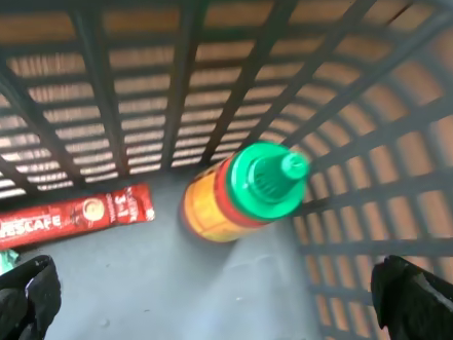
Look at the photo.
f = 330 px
Does the grey basket at pixel x=374, y=92 lie on the left-hand or right-hand side of the gripper? Right
Hey, is the hand aimed at the green cap at pixel x=244, y=192 to within about 4 centimeters? Yes
Robot, how far up or down in your own frame do you need to shift to line up with the grey basket at pixel x=374, y=92? Up: 2.3 centimeters
Tell me the sideways distance I'd have to cover to line up with the red Nescafe sachet at pixel x=45, y=225. Left: 13.4 centimeters
how much further does the gripper need to advance to be level with the green cap at pixel x=244, y=192 6.7 centimeters
Report the depth value at the red Nescafe sachet at pixel x=45, y=225. 25.5 centimeters
